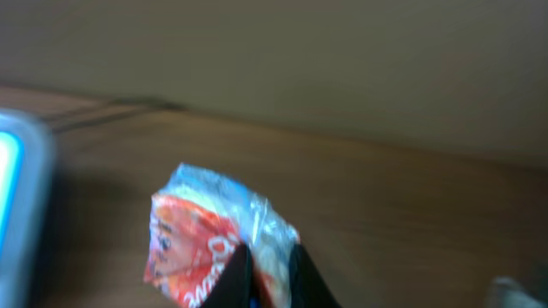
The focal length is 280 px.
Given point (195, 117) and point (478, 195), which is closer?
point (195, 117)

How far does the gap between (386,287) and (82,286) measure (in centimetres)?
25.6

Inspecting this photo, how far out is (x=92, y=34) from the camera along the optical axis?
0.660 feet

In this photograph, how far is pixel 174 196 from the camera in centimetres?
10.0

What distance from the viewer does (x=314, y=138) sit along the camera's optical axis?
33.4 cm

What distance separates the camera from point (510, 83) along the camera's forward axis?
0.913 ft

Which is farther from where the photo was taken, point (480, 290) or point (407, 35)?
point (480, 290)

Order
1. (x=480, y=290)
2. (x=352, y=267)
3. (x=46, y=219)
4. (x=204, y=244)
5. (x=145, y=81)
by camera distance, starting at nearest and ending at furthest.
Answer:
1. (x=204, y=244)
2. (x=46, y=219)
3. (x=145, y=81)
4. (x=352, y=267)
5. (x=480, y=290)

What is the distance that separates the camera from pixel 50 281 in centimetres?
18.9

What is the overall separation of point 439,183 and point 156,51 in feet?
1.206

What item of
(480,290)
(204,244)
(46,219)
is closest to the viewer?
(204,244)

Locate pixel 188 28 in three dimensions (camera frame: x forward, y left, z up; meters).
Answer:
(0.202, 0.062, 0.091)

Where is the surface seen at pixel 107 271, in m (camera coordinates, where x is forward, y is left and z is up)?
(0.202, 0.121, -0.085)

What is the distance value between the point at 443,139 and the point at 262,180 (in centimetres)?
25.1

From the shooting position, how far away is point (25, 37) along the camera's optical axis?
19.9 cm

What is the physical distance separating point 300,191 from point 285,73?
12.0cm

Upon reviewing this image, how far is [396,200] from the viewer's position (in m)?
0.332

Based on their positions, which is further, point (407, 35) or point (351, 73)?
point (351, 73)

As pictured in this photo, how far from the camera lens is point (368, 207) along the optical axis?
1.027ft

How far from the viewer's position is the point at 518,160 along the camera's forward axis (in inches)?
17.51

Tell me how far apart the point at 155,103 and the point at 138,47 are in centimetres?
6.9

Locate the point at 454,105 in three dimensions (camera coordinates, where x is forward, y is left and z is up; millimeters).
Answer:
(303, -195, 53)

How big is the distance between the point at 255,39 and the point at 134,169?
15.1 cm
